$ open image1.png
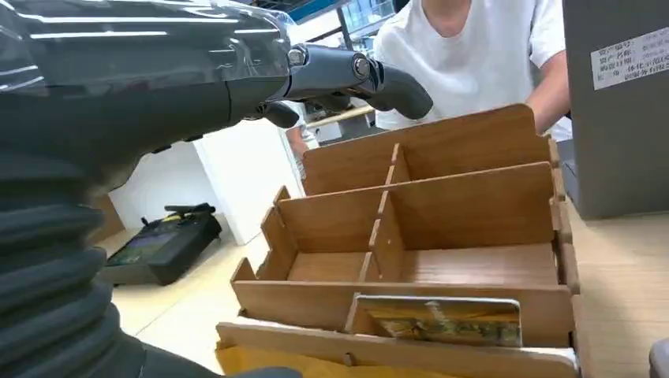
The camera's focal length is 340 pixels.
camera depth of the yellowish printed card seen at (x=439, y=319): 12.5 cm
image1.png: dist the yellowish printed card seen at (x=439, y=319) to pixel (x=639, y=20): 24.4 cm
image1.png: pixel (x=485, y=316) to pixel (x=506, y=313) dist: 0.8 cm
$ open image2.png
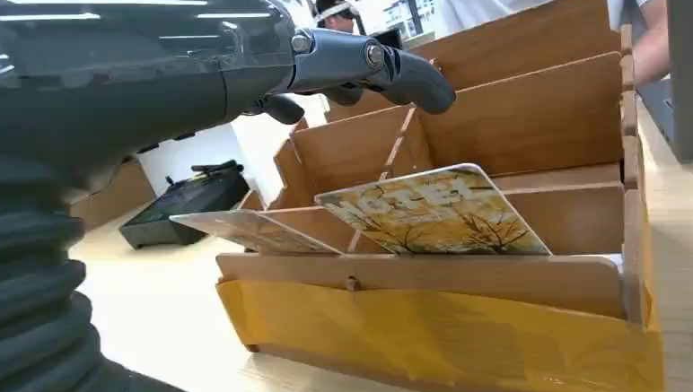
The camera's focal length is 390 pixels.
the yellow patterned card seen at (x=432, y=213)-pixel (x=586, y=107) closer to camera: The yellow patterned card seen at (x=432, y=213)
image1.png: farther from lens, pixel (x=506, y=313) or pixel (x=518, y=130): Pixel (x=518, y=130)
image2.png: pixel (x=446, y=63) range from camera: 24.4 cm
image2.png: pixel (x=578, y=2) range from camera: 19.5 cm
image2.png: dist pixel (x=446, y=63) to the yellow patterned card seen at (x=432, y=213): 16.5 cm
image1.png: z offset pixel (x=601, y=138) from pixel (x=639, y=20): 4.6 cm
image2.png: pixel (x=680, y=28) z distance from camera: 22.6 cm
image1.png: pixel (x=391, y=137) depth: 26.6 cm
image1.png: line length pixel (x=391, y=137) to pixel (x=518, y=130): 8.9 cm
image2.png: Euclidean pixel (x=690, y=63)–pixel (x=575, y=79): 13.0 cm
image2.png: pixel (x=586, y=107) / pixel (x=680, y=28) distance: 12.1 cm
